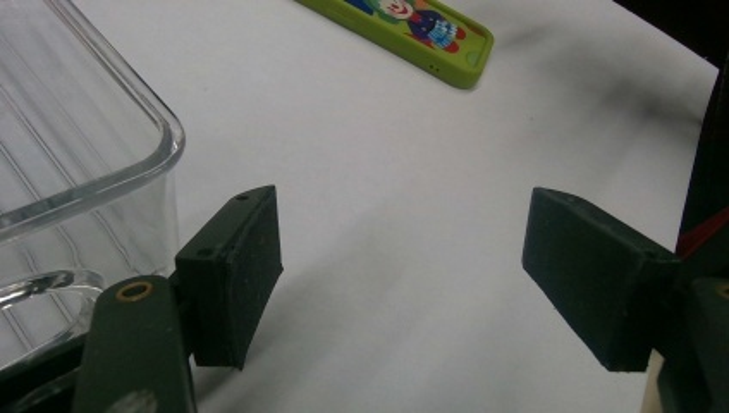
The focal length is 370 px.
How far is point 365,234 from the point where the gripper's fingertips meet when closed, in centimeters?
4.6

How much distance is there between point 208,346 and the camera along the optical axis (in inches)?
2.62

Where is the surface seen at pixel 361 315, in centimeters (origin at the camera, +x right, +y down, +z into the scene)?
(-0.1, 3.9, 13.5)

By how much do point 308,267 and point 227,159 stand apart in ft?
0.192

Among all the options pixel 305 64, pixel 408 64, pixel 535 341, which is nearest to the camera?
pixel 535 341

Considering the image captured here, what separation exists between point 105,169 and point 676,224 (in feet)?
1.009

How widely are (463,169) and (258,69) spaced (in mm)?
119

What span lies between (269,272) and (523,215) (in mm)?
149

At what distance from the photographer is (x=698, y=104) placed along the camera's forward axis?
1.171ft

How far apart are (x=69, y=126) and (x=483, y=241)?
0.584ft

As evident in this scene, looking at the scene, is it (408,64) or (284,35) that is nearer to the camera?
(284,35)

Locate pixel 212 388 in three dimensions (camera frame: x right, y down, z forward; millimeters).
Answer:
(-45, 53, 108)

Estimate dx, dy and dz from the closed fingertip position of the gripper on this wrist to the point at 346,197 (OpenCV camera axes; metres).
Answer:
(-0.018, -0.006, 0.053)

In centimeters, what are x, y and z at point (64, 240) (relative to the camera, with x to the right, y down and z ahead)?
(-9.4, 1.0, 11.6)

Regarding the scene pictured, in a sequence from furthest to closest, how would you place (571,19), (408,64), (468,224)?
(571,19) > (408,64) > (468,224)

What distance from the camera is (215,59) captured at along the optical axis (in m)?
0.188

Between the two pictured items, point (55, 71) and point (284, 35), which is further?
point (284, 35)

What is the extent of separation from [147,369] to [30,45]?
182mm

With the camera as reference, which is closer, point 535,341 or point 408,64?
point 535,341

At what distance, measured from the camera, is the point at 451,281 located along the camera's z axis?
6.15 inches

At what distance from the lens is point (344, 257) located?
14.7 cm

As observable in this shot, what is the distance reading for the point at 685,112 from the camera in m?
0.336

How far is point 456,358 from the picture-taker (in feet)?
0.451

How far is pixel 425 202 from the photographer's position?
17.7cm

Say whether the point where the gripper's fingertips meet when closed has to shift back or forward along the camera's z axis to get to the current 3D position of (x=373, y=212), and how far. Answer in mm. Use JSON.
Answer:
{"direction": "forward", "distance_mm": 52}

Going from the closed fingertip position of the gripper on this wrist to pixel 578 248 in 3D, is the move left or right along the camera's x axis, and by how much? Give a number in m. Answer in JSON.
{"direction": "right", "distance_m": 0.032}

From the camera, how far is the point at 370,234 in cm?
15.7
